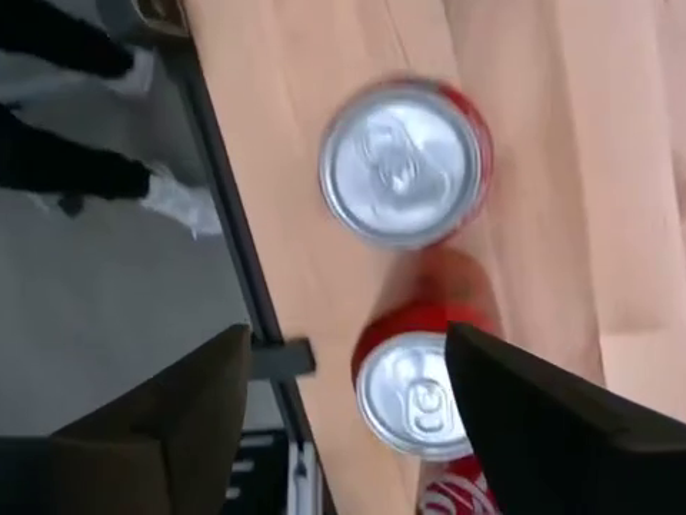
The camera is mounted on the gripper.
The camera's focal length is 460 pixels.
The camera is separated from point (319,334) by 32 centimeters.
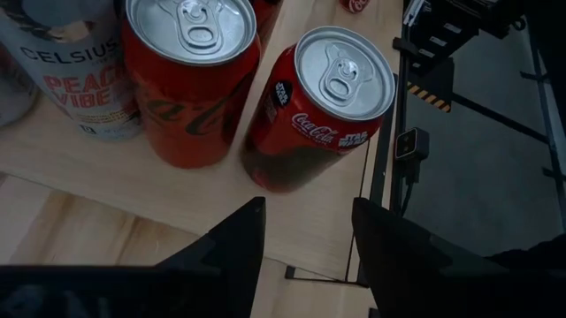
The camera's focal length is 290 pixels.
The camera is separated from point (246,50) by 13 centimeters.
